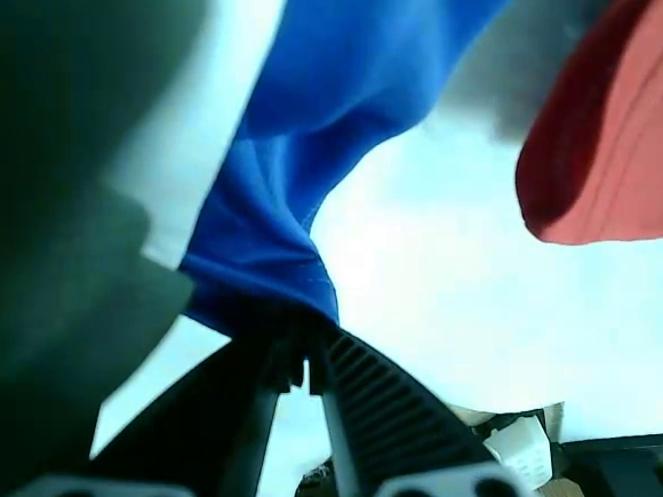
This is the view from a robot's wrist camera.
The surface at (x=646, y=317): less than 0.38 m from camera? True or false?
True
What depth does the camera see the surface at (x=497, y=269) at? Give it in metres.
0.175 m
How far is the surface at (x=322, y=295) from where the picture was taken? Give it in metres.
0.128 m
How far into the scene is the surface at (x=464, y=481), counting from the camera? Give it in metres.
0.077 m
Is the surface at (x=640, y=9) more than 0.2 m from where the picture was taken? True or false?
False
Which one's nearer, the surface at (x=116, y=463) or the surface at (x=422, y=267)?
The surface at (x=116, y=463)
